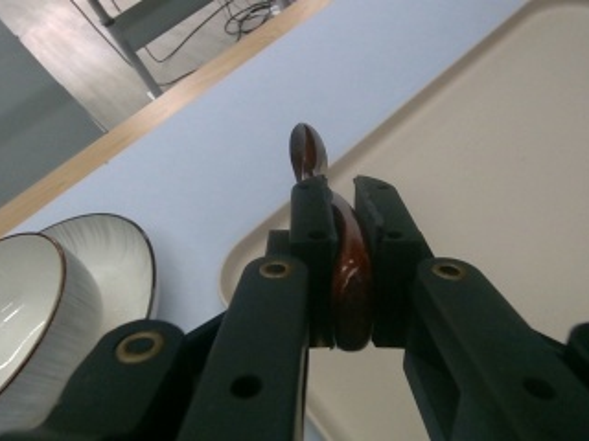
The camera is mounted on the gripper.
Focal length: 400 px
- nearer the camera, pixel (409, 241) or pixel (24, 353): Pixel (409, 241)
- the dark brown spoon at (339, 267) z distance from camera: 87 millimetres
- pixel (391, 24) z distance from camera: 404 millimetres
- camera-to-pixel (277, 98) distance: 390 millimetres
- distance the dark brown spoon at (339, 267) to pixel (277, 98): 331 millimetres
